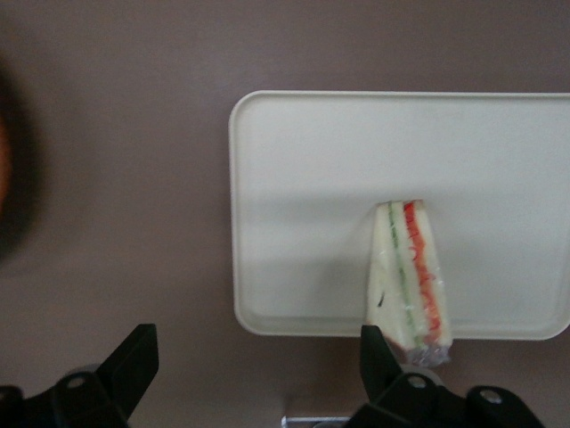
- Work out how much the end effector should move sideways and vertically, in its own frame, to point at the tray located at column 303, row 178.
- 3.0 centimeters to the right, 6.0 centimeters up
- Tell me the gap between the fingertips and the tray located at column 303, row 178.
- 22.1 centimeters
